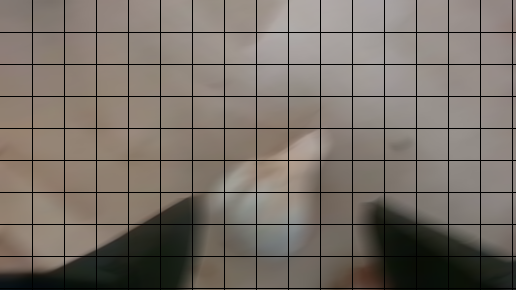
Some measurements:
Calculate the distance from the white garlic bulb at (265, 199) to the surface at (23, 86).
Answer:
Approx. 16.1 centimeters.
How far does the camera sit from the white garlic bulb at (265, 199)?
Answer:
Approx. 13.6 centimeters.
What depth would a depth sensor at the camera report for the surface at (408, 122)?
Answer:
Approx. 15.6 centimeters.
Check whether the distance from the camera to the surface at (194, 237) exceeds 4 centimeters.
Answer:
Yes.
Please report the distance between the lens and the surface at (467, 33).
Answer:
Approx. 14.7 centimeters.
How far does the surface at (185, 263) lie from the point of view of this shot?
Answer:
Approx. 8.9 centimeters.
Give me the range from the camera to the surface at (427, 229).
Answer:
Approx. 8.0 centimeters.
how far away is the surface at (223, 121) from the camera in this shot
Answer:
Approx. 16.9 centimeters.
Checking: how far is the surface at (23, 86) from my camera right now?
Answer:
Approx. 18.3 centimeters.
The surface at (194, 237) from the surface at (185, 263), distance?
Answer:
Approx. 1.0 centimeters.
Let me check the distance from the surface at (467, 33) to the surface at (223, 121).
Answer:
Approx. 12.6 centimeters.
